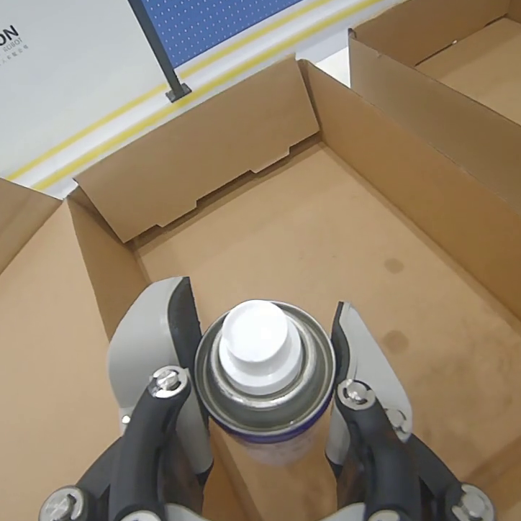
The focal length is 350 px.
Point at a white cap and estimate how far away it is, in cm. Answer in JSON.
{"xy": [260, 341], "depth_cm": 9.7}
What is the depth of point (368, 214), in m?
0.27
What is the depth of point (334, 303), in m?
0.24
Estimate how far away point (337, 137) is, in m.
0.29
